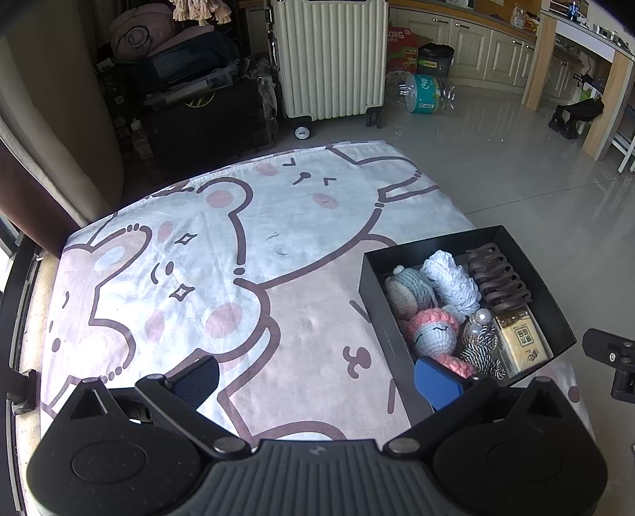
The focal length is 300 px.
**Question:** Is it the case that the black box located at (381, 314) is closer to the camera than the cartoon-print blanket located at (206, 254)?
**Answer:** yep

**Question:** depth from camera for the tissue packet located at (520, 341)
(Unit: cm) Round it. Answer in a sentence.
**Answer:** The tissue packet located at (520, 341) lies at roughly 27 cm from the camera.

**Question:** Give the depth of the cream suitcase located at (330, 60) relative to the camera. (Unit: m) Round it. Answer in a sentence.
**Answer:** Seen from the camera, the cream suitcase located at (330, 60) lies at a depth of 0.69 m.

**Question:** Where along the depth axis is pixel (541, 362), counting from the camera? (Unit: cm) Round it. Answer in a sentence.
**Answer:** In this image, the depth of pixel (541, 362) is roughly 26 cm.

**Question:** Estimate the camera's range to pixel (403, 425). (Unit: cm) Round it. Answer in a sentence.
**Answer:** Pixel (403, 425) appears at a camera distance of 26 cm.

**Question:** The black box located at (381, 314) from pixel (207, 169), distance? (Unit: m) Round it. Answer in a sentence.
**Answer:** From the black box located at (381, 314) to pixel (207, 169) it is 0.75 m.

